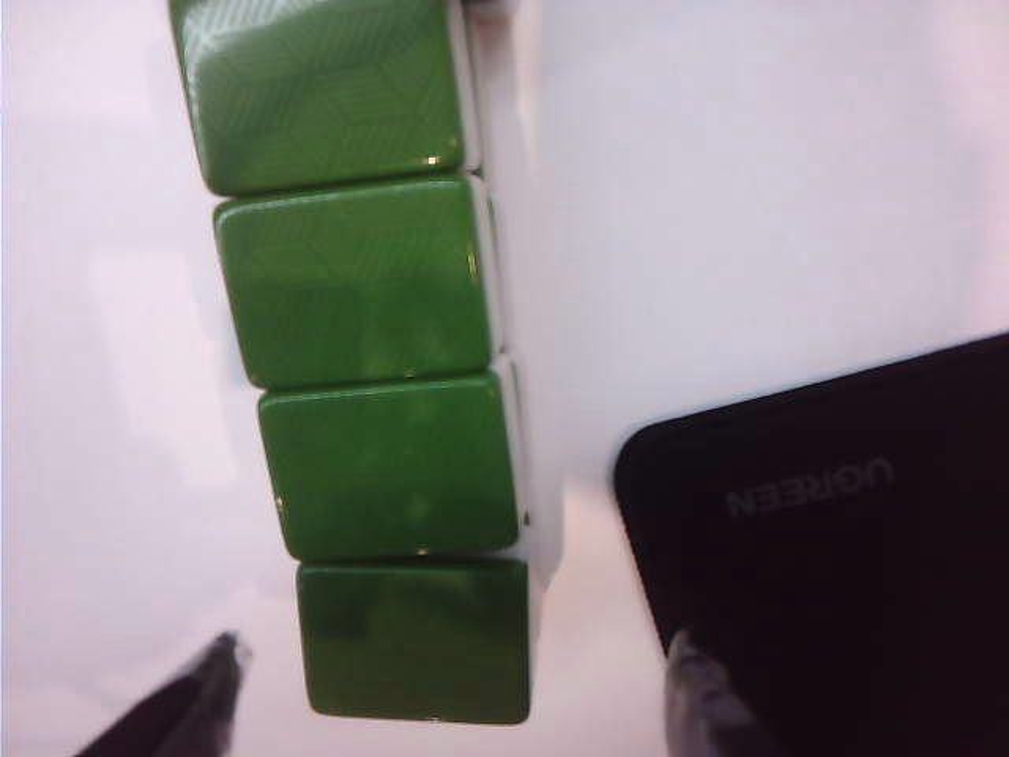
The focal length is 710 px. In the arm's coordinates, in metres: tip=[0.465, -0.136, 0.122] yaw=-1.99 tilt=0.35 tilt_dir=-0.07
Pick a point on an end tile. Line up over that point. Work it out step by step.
End tile: pixel (413, 639)
Where the gripper would land: (490, 560)
Error right in the image ≈ -0.015 m
Error up in the image ≈ -0.016 m
Image right, in the arm's axes = (cos(yaw), sin(yaw)) = (cos(-1.99), sin(-1.99)) = (-0.407, -0.913)
Image up, in the arm's axes = (-sin(yaw), cos(yaw)) = (0.913, -0.407)
Move = error right × image right + error up × image up = -0.015 × (-0.407, -0.913) + (-0.016) × (0.913, -0.407) = (-0.009, 0.020) m
Goal = tip + move = (0.465, -0.136) + (-0.009, 0.020) = (0.456, -0.116) m
Length of the move = √((-0.009)² + 0.020²) = 0.022 m
Already lined up (within 0.02 m)? 0.022 ≥ 0.02, so no
